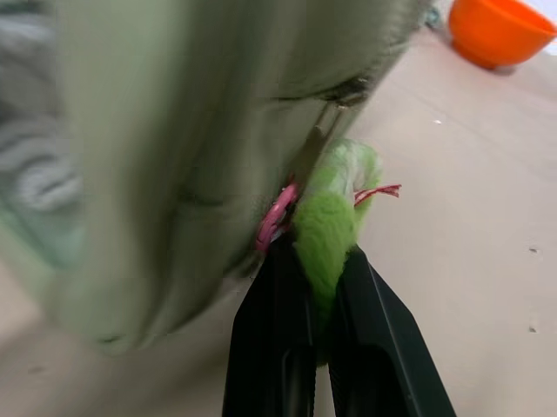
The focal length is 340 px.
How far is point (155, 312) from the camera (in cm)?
7.7
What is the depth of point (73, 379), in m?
0.09
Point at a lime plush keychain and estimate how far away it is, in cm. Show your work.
Location: (332, 217)
Edges: (295, 208), (356, 242)
Span in the image = √((356 - 295)² + (242 - 208)²) = 70 px
Actual span ≈ 1.5 cm
Distance = focal length · actual span / span in the image = 340 · 1.5 / 70 = 7.3 cm
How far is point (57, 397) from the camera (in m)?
0.08
